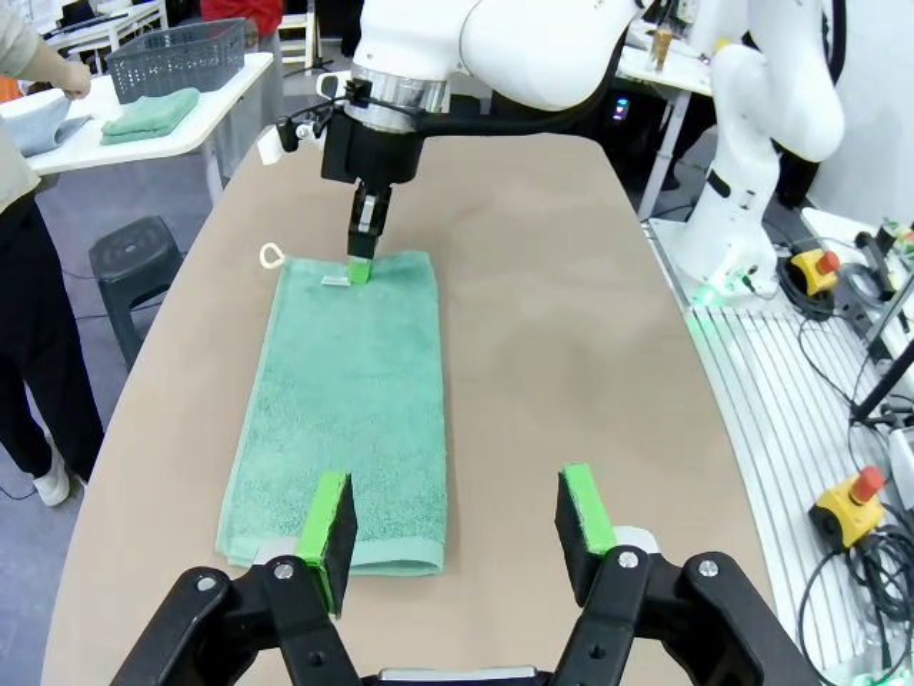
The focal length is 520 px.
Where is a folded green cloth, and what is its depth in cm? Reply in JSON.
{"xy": [150, 113], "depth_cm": 80.3}
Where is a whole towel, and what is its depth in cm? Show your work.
Position in the image: (350, 386)
Edge pixels: (246, 413), (444, 413)
Span in pixels = 444 - 246 = 198 px
True span: about 17.8 cm
Depth = focal length * true span / span in pixels = 520 * 17.8 / 198 = 46.7 cm
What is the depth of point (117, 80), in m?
0.916
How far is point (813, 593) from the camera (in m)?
0.478
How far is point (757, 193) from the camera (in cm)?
68.6
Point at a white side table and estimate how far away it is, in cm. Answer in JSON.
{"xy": [169, 145], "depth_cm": 79.8}
